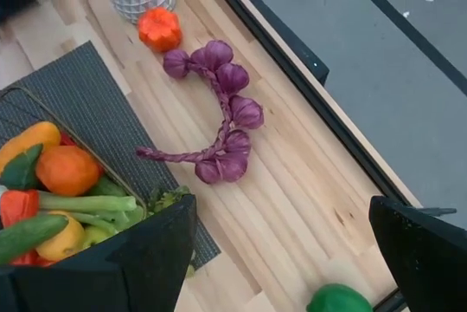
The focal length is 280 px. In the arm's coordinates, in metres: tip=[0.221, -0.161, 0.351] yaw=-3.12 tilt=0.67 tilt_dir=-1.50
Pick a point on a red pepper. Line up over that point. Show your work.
Red pepper: pixel (18, 204)
Going straight down, the gripper lands at: (275, 239)
Error right in the image ≈ -0.343 m
Error up in the image ≈ 0.040 m
Image right, in the arm's axes = (cos(yaw), sin(yaw)) = (cos(-3.12), sin(-3.12)) = (-1.000, -0.022)
Image up, in the arm's axes = (-sin(yaw), cos(yaw)) = (0.022, -1.000)
Move = error right · image right + error up · image up = -0.343 · (-1.000, -0.022) + 0.040 · (0.022, -1.000) = (0.344, -0.032) m
New position = tip + move = (0.221, -0.161) + (0.344, -0.032) = (0.565, -0.193) m
Distance to move = √(0.344² + (-0.032)²) = 0.345 m
Already lined up (within 0.02 m)? 0.345 ≥ 0.02, so no
